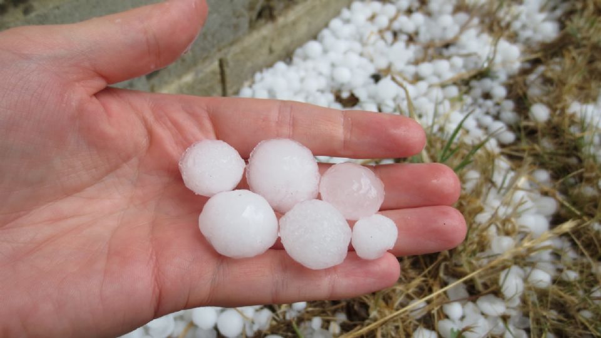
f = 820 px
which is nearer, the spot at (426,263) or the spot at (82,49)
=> The spot at (82,49)
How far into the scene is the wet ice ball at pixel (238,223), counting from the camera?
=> Approx. 0.248 metres
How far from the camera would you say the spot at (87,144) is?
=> Approx. 0.256 metres
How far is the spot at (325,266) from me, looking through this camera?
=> Approx. 0.249 metres
